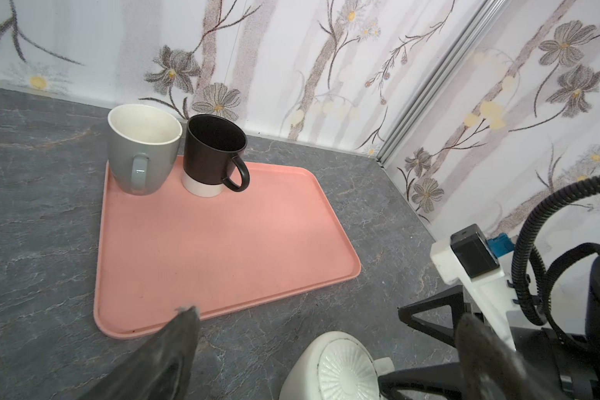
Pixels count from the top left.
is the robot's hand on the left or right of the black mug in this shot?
right

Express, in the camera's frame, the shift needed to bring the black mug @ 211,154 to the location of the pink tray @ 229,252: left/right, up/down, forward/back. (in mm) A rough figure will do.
23 to the right, 135 down and 9 forward

